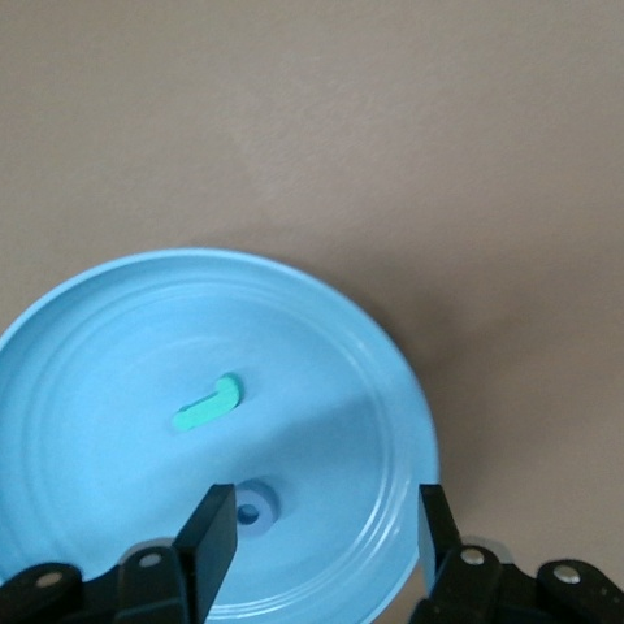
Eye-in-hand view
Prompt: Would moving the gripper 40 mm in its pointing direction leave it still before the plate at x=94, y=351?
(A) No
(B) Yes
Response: B

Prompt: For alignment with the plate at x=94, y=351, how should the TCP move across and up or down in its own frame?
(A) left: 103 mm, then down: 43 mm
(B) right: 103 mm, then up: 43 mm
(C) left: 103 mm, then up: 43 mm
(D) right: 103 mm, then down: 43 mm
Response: C

